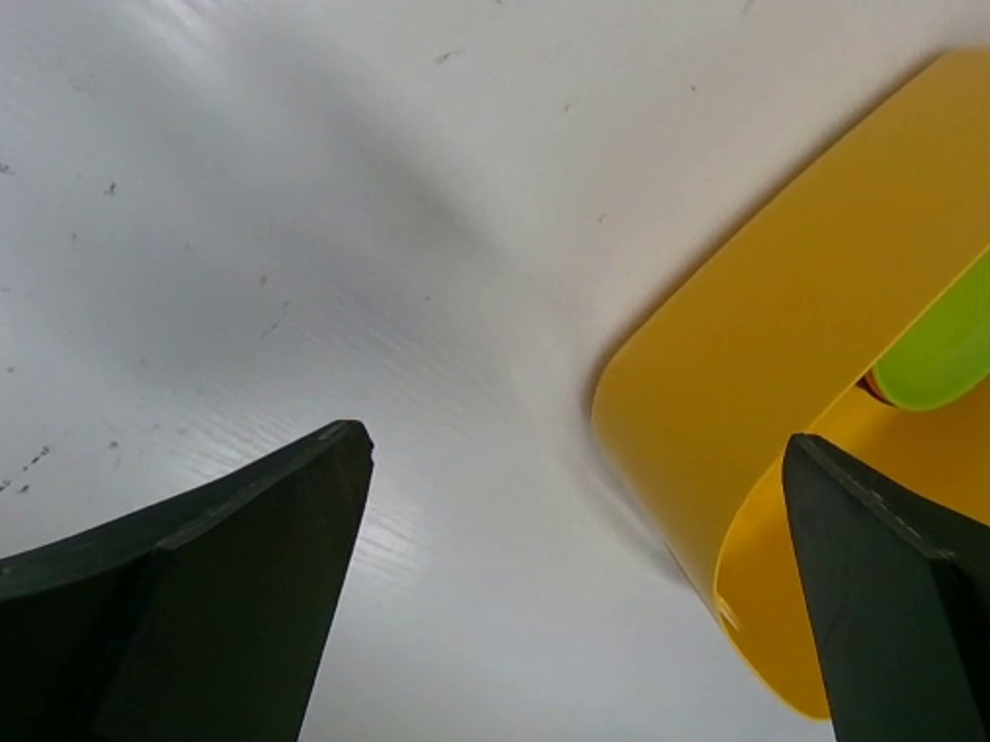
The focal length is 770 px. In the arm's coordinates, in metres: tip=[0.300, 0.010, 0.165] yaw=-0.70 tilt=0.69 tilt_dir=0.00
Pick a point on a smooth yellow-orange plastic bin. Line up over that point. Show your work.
Smooth yellow-orange plastic bin: pixel (752, 358)
Going straight down, the gripper lands at: (352, 237)
Error right in the image ≈ 0.119 m
Error up in the image ≈ -0.044 m
Image right, in the arm's axes = (cos(yaw), sin(yaw)) = (cos(-0.70), sin(-0.70)) = (0.765, -0.644)
Image up, in the arm's axes = (-sin(yaw), cos(yaw)) = (0.644, 0.765)
Move = error right × image right + error up × image up = 0.119 × (0.765, -0.644) + (-0.044) × (0.644, 0.765) = (0.063, -0.110) m
Goal = tip + move = (0.300, 0.010) + (0.063, -0.110) = (0.363, -0.100) m
Length of the move = √(0.063² + (-0.110)²) = 0.127 m
Lined up before the move (within 0.02 m)? 0.127 ≥ 0.02, so no
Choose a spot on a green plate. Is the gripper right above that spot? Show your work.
Green plate: pixel (951, 348)
Going straight down, the gripper lands at: (352, 237)
Error right in the image ≈ 0.279 m
Error up in the image ≈ -0.087 m
Image right, in the arm's axes = (cos(yaw), sin(yaw)) = (cos(-0.70), sin(-0.70)) = (0.765, -0.644)
Image up, in the arm's axes = (-sin(yaw), cos(yaw)) = (0.644, 0.765)
Move = error right × image right + error up × image up = 0.279 × (0.765, -0.644) + (-0.087) × (0.644, 0.765) = (0.157, -0.246) m
Goal = tip + move = (0.300, 0.010) + (0.157, -0.246) = (0.457, -0.236) m
Length of the move = √(0.157² + (-0.246)²) = 0.292 m
Lined up (within 0.02 m)? 0.292 ≥ 0.02, so no
